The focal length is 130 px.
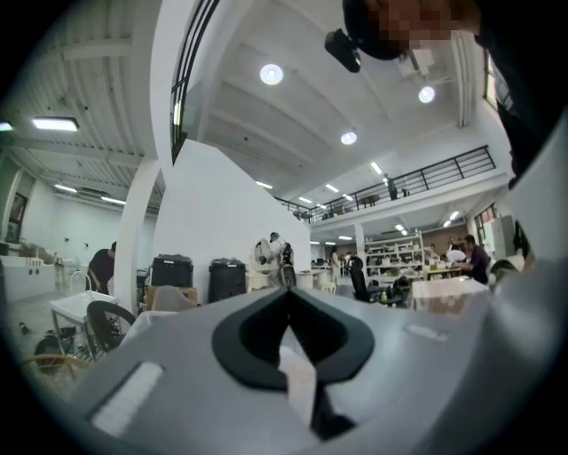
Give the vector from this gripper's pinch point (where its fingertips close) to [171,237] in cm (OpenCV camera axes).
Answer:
(-206.2, 19.1, 187.8)

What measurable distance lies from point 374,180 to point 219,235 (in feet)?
29.708

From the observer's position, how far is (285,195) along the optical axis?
9662mm

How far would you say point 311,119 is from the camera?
14.685 feet

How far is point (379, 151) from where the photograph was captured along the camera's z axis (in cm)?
513.3

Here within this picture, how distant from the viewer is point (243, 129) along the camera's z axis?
4.832 metres

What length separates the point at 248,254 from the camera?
9.399 ft

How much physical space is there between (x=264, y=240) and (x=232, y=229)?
2.706 ft

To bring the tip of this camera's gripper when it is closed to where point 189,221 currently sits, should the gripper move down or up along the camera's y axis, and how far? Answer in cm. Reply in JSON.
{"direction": "up", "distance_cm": 10.1}

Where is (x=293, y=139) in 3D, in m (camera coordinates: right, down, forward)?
(0.359, -3.847, 5.439)

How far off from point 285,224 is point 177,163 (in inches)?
119.78

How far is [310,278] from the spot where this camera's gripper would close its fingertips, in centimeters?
355.9

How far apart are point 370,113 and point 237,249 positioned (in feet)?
20.826

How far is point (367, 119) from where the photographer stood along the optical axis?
389.1cm

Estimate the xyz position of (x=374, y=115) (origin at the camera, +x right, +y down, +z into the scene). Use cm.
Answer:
(334.6, -412.4, 364.4)

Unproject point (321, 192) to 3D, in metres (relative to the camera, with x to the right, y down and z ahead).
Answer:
(2.563, -2.248, 9.110)

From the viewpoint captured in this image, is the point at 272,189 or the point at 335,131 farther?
the point at 272,189

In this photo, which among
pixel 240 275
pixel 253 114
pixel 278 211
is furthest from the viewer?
pixel 253 114

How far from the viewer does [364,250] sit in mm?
4356

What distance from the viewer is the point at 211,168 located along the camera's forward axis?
272.8 centimetres

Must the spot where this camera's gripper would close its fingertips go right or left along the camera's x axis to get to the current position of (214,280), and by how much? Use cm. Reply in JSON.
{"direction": "left", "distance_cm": 105.8}

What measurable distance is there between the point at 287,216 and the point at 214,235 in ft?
6.911

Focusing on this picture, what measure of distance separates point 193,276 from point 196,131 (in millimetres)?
4619

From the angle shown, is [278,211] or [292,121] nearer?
[278,211]

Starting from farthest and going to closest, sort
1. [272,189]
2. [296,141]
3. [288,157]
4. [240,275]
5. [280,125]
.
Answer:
1. [272,189]
2. [288,157]
3. [296,141]
4. [280,125]
5. [240,275]

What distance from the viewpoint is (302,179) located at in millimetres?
8139

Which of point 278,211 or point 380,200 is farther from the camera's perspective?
point 380,200
